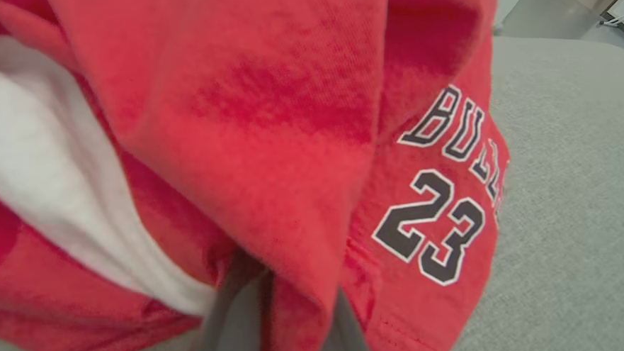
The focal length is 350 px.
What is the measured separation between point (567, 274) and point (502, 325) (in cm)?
5.5

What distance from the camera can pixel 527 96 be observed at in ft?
1.015

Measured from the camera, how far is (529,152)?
0.240m

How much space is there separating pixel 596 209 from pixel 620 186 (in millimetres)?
50

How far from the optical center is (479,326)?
13.2 centimetres

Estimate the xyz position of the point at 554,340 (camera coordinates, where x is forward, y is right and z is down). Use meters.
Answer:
(0.136, 0.094, 0.064)

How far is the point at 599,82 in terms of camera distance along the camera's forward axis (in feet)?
1.335

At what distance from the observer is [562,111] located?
0.310 meters

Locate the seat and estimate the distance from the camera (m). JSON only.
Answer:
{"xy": [593, 227], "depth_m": 0.200}

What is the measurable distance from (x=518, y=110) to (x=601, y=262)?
13.8cm

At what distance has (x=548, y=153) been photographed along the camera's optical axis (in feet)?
0.813

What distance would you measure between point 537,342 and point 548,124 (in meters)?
0.202

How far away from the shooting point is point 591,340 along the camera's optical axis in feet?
0.465

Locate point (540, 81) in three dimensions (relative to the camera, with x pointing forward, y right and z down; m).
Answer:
(0.346, 0.207, -0.085)

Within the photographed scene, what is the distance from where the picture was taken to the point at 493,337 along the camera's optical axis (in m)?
0.130
